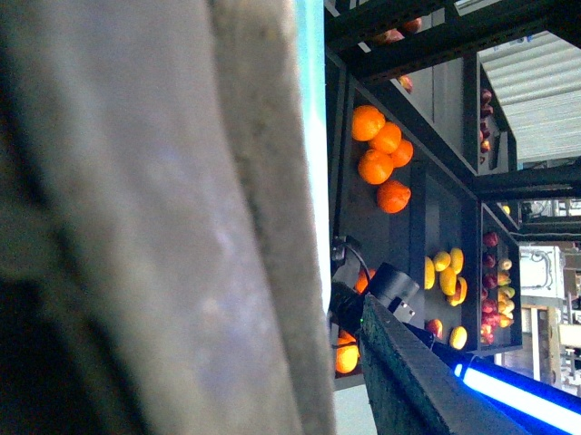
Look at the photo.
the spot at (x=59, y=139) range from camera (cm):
8.6
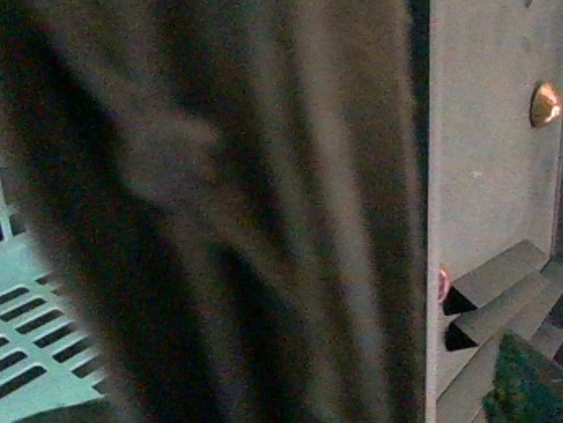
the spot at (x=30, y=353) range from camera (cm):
29.3
